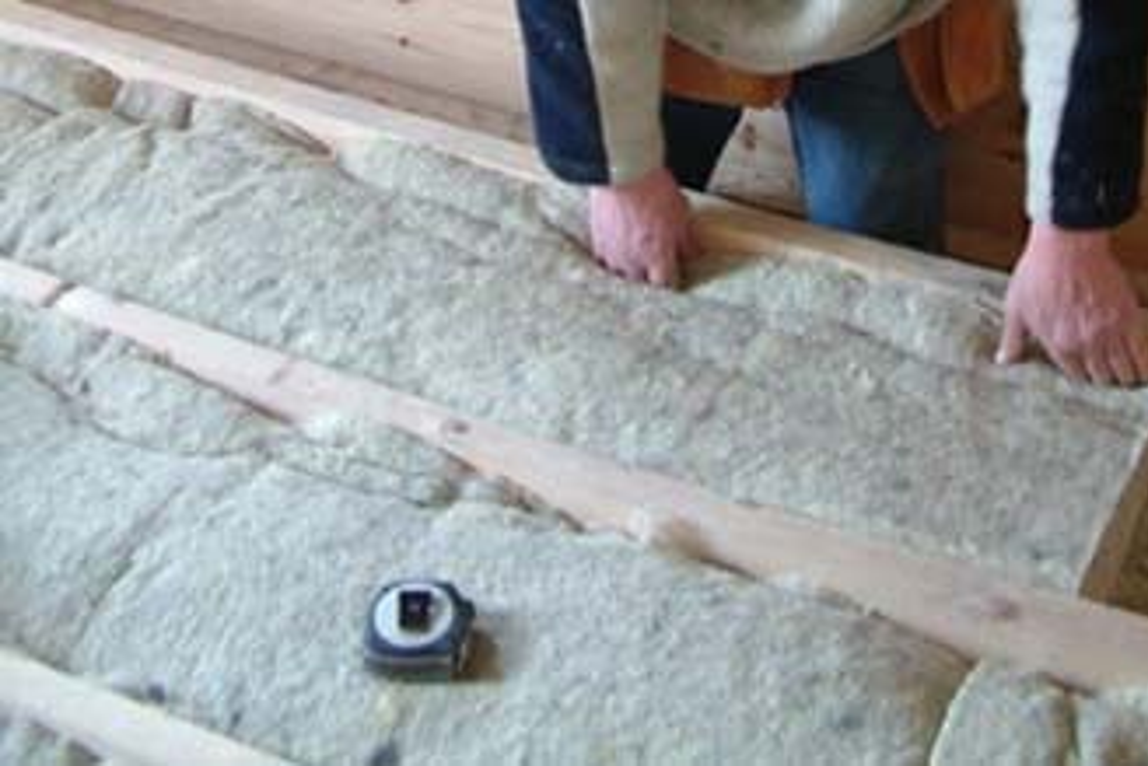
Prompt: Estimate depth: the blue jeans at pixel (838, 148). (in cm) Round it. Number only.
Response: 364

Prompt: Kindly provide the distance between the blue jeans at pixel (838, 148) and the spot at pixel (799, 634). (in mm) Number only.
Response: 849

